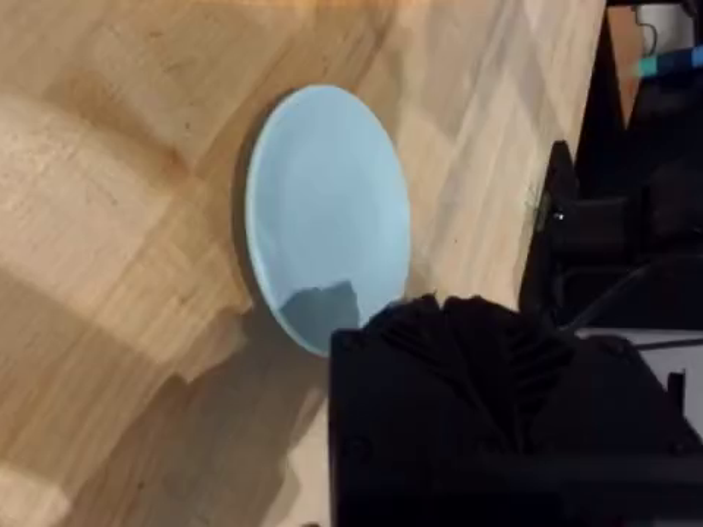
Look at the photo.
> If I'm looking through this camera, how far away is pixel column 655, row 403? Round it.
Pixel column 655, row 403 sits about 15cm away.
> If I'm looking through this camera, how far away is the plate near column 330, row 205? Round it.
The plate near column 330, row 205 sits about 23cm away.
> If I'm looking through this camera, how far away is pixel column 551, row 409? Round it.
Pixel column 551, row 409 sits about 14cm away.
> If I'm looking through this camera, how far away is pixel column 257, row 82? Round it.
Pixel column 257, row 82 sits about 20cm away.
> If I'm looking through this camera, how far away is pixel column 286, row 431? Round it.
Pixel column 286, row 431 sits about 21cm away.
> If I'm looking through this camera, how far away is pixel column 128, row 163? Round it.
Pixel column 128, row 163 sits about 15cm away.
